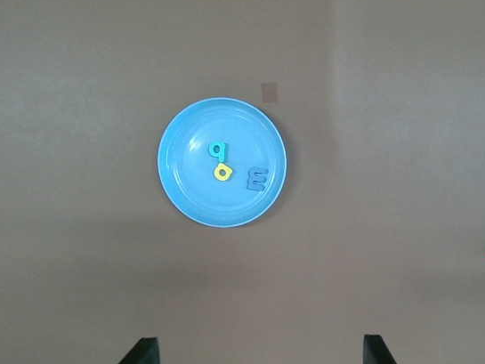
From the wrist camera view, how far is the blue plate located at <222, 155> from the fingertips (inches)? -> Estimated at 16.3 in.
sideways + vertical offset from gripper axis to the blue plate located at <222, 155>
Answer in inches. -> It's 3.5 in left and 4.6 in up.
